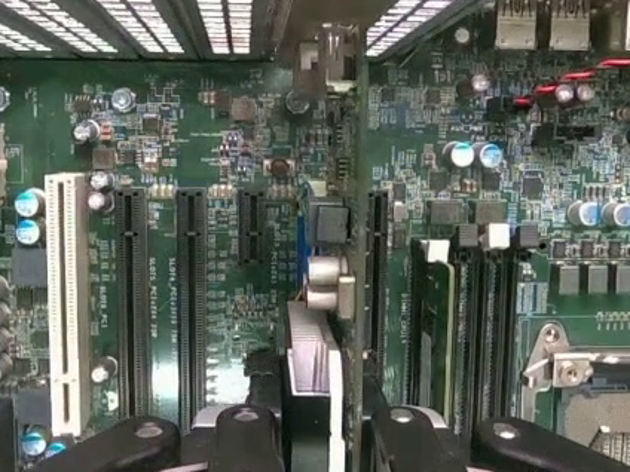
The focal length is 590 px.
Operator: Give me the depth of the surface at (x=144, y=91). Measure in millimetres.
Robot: 189 mm
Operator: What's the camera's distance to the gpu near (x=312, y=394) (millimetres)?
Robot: 121 mm
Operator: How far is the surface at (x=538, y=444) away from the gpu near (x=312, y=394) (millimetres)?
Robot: 42 mm
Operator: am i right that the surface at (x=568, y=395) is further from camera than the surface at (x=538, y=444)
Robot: yep
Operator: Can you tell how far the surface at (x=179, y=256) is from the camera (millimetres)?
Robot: 197 mm
